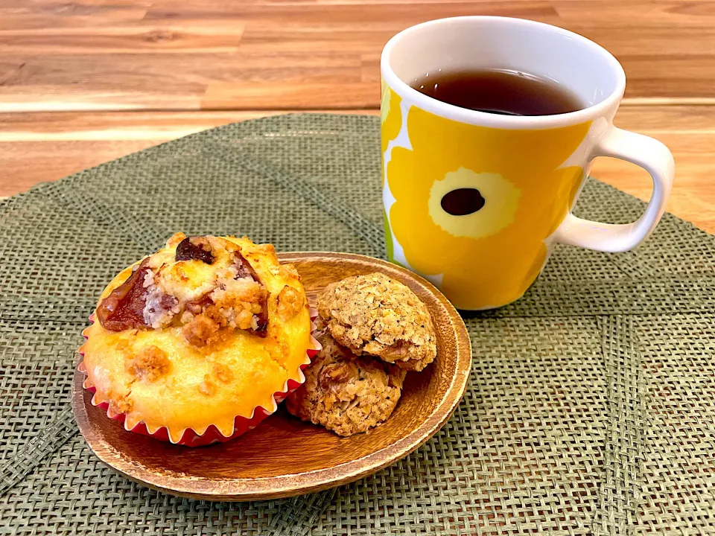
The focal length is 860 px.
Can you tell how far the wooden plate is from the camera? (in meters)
0.301
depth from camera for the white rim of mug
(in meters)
0.291
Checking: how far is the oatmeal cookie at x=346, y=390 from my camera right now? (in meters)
0.300
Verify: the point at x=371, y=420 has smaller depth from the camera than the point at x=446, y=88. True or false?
True.
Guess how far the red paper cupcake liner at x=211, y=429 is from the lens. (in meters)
0.284
